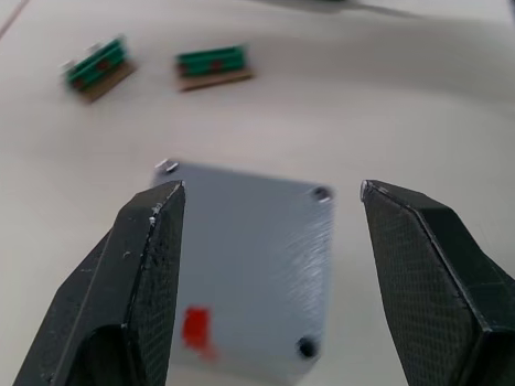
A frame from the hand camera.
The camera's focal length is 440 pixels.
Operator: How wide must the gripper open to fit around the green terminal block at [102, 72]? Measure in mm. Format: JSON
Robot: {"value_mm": 24}
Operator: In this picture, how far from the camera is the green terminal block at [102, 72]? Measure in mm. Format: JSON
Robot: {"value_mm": 283}
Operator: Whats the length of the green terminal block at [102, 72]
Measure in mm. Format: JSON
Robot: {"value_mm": 45}
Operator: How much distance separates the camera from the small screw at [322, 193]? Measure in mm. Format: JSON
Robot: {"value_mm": 180}
